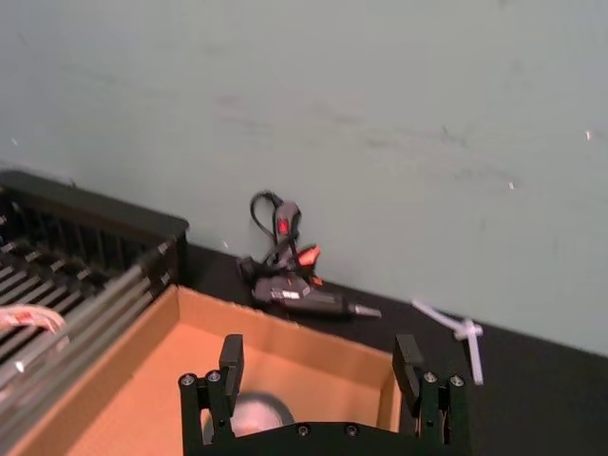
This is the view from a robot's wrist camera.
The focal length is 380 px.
1. Estimate the camera's range to the silver tape located at 253,416.
(A) 153 millimeters
(B) 633 millimeters
(C) 395 millimeters
(D) 246 millimeters
D
2. What's the depth of the spot at 510,45 in this frame?
(A) 392 millimeters
(B) 577 millimeters
(C) 850 millimeters
(D) 266 millimeters
D
3. Which has the larger distance to the camera, the spot at 593,335 or the spot at 199,368?
(A) the spot at 593,335
(B) the spot at 199,368
A
4. Find the distance between the spot at 497,224 and the camera.
(A) 333 millimeters
(B) 180 millimeters
A
5. what is distance of the spot at 180,50 to the camera
(A) 516 millimeters
(B) 151 millimeters
(C) 227 millimeters
(D) 343 millimeters
D
6. Kindly provide the distance between the spot at 538,303 and the spot at 510,45.
(A) 237 millimeters
(B) 115 millimeters
A
7. Say the depth of the spot at 498,115.
(A) 290 millimeters
(B) 589 millimeters
A
